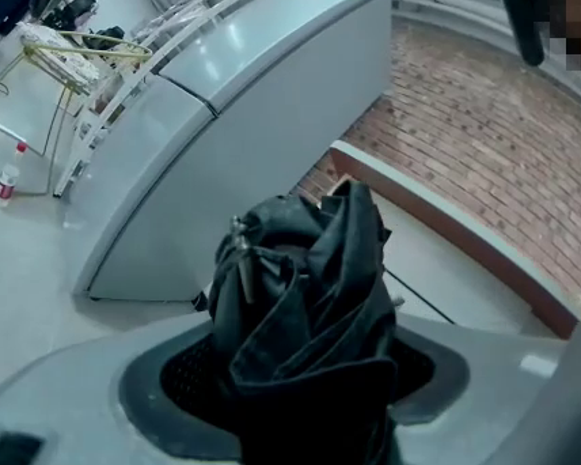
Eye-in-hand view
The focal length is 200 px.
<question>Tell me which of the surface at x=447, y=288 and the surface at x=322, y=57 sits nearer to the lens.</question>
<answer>the surface at x=447, y=288</answer>
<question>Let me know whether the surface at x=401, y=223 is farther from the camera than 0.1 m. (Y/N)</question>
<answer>Y</answer>
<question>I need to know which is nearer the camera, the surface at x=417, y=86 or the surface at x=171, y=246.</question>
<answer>the surface at x=171, y=246</answer>
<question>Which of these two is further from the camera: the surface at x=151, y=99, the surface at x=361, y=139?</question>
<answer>the surface at x=361, y=139</answer>
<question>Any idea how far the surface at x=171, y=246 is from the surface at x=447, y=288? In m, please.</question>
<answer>~0.694 m</answer>
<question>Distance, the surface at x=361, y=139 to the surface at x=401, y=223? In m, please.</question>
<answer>~0.800 m</answer>
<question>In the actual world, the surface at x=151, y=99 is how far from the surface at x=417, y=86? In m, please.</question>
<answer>~1.284 m</answer>
